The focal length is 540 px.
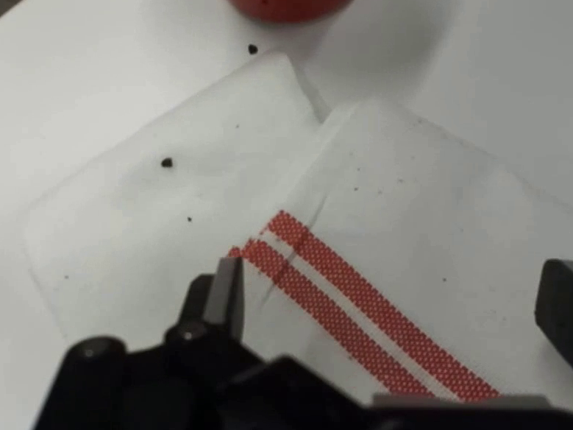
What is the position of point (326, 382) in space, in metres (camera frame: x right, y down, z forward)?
(0.007, 0.029, 0.093)

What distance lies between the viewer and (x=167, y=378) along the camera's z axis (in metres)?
0.110

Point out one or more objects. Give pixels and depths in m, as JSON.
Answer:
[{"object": "towel", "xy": [455, 230], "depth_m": 0.208}]

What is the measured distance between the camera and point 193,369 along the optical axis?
10.5 centimetres

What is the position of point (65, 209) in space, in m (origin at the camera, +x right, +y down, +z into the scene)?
(-0.099, -0.002, 0.242)

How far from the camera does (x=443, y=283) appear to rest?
0.662 ft

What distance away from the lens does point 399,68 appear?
246 mm

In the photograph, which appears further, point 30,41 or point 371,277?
point 30,41

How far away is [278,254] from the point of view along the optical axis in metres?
0.209

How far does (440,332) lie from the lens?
0.197 meters

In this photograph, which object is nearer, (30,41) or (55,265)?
(55,265)

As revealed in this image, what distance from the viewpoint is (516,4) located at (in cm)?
24.0

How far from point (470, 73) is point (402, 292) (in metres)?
0.107

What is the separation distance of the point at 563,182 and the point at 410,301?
0.290 feet

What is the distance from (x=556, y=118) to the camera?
0.758 feet

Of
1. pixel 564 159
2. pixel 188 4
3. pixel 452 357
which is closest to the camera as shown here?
pixel 452 357

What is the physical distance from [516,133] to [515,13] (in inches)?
2.15

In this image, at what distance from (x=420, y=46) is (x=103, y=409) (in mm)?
211
